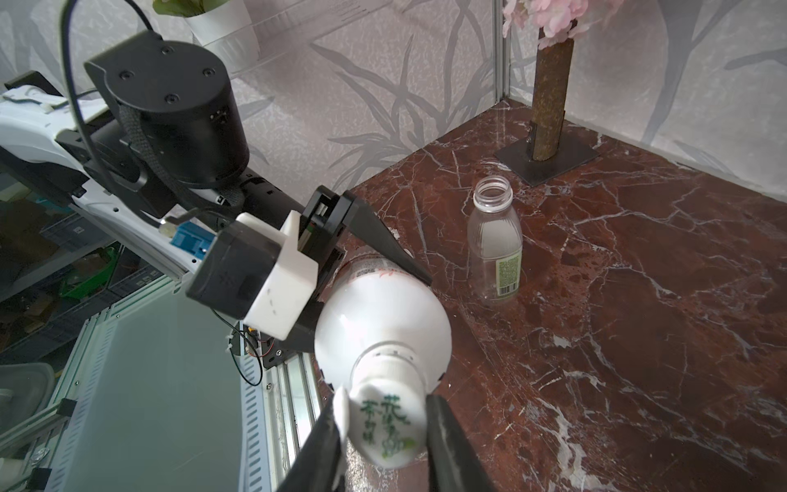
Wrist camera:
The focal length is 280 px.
depth from camera for the white cap
Report lengths in cm. Format: JSON
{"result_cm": 8.2}
would the white cap be more than 1 cm across
Format: JSON
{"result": true}
